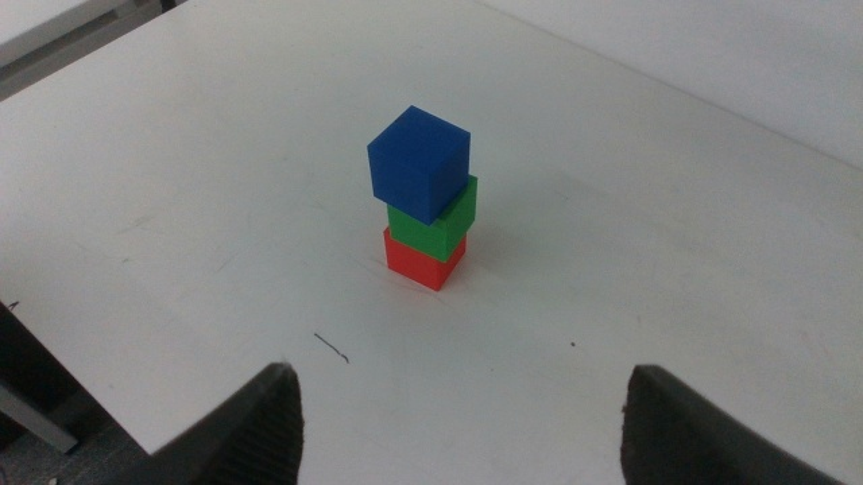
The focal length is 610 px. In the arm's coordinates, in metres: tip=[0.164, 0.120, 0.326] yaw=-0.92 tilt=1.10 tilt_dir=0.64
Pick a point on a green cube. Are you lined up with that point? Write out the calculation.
Green cube: pixel (436, 237)
Spot straight below the gripper: below the picture
Offset right in the picture ≈ -0.001 m
Offset up in the picture ≈ 0.252 m
Picture right, in the arm's axes = (cos(yaw), sin(yaw)) = (cos(-0.92), sin(-0.92)) = (0.606, -0.796)
Picture up, in the arm's axes = (-sin(yaw), cos(yaw)) = (0.796, 0.606)
Move = offset right × picture right + offset up × picture up = -0.001 × (0.606, -0.796) + 0.252 × (0.796, 0.606) = (0.200, 0.154) m
Target = tip + move = (0.164, 0.120) + (0.200, 0.154) = (0.364, 0.274) m
Distance to move = √(0.200² + 0.154²) = 0.252 m
Lined up (within 0.02 m)? 0.252 ≥ 0.02, so no
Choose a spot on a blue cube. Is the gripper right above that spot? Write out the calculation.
Blue cube: pixel (421, 148)
Spot straight below the gripper: below the picture
Offset right in the picture ≈ -0.011 m
Offset up in the picture ≈ 0.264 m
Picture right, in the arm's axes = (cos(yaw), sin(yaw)) = (cos(-0.92), sin(-0.92)) = (0.606, -0.796)
Picture up, in the arm's axes = (-sin(yaw), cos(yaw)) = (0.796, 0.606)
Move = offset right × picture right + offset up × picture up = -0.011 × (0.606, -0.796) + 0.264 × (0.796, 0.606) = (0.203, 0.169) m
Target = tip + move = (0.164, 0.120) + (0.203, 0.169) = (0.367, 0.289) m
Distance to move = √(0.203² + 0.169²) = 0.264 m
Lined up (within 0.02 m)? 0.264 ≥ 0.02, so no
